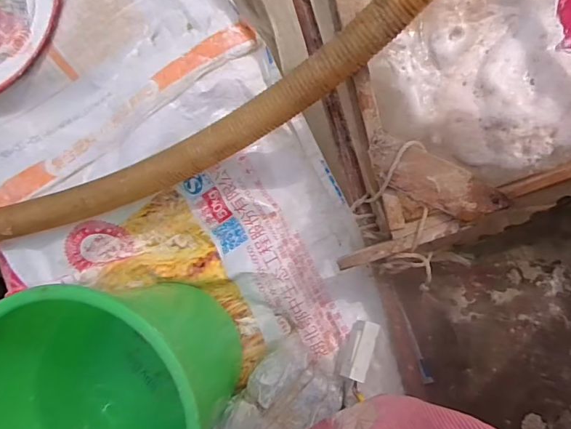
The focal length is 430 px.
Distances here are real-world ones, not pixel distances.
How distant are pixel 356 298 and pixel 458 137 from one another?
0.989 feet

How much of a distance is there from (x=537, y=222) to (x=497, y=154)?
0.177 m

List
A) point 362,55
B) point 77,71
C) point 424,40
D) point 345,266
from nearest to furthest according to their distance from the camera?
point 362,55, point 345,266, point 424,40, point 77,71

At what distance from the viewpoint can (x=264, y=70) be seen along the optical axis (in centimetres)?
71.3

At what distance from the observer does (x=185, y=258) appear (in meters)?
0.745

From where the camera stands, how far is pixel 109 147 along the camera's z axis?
743mm

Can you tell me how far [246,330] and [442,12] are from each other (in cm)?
59.5

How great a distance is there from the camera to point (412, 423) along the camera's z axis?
354 millimetres

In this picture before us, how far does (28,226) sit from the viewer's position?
72.3 cm

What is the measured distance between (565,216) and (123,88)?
77.9 cm

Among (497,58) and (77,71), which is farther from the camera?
(77,71)

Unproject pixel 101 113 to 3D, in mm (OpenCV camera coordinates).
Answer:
(-306, -168, 763)

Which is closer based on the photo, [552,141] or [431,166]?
[431,166]

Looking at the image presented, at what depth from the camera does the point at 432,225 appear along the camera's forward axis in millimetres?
583

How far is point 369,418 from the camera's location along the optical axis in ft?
1.300

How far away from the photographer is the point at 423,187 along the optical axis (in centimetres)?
56.8

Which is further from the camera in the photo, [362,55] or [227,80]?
[227,80]

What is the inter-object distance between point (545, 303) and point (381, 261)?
0.836 ft

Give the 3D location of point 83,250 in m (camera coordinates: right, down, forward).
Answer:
(-0.334, 0.062, 0.743)

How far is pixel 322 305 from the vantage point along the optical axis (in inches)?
27.87

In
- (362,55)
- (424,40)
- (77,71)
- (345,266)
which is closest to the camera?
(362,55)

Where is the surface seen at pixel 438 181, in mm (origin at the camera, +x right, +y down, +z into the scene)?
(204, -43, 561)

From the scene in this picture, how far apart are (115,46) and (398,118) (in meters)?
0.480
